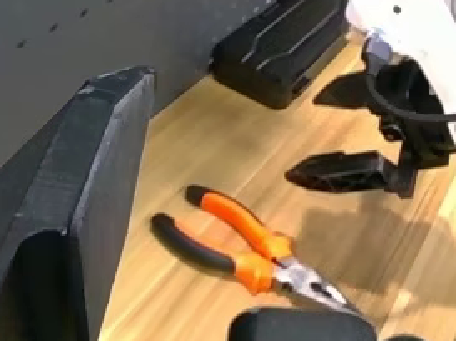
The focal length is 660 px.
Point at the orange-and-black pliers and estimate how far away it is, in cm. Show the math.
Pixel: (271, 268)
Endpoints: (246, 287), (273, 231)
Span in the image = sqrt((273 - 246)**2 + (287 - 231)**2) = 62 px
Physical span ~ 4.2 cm
Depth = focal length * physical span / span in the image = 660 * 4.2 / 62 = 44.7 cm
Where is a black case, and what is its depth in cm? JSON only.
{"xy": [274, 54], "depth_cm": 57.3}
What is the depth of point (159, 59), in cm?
48.1
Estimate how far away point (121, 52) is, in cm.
43.2
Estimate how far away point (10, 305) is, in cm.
7.6
